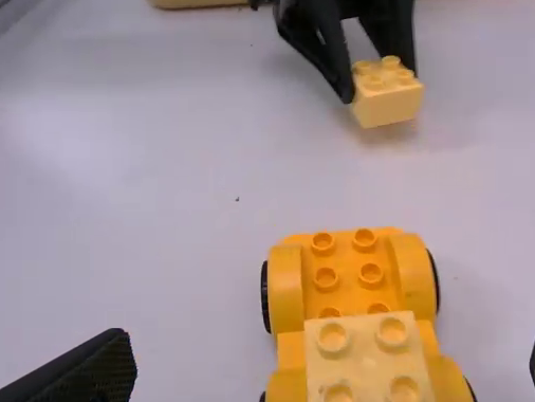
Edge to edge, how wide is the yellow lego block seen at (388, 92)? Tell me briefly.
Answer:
Around 34 mm across.
